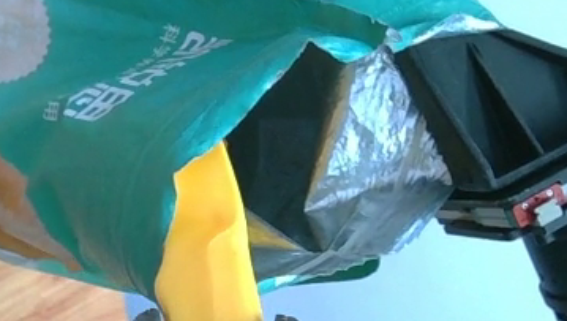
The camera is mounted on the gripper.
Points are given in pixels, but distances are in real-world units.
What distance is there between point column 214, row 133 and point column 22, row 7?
about 12.6 centimetres
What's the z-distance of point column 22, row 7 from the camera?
about 25.7 centimetres
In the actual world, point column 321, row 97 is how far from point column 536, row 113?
about 7.9 centimetres
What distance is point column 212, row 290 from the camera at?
about 13.6 centimetres
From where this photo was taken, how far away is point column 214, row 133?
about 17.4 centimetres
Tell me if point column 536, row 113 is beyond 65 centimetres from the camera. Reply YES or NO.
NO
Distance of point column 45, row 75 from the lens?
about 24.4 centimetres
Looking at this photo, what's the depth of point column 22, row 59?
about 25.0 centimetres
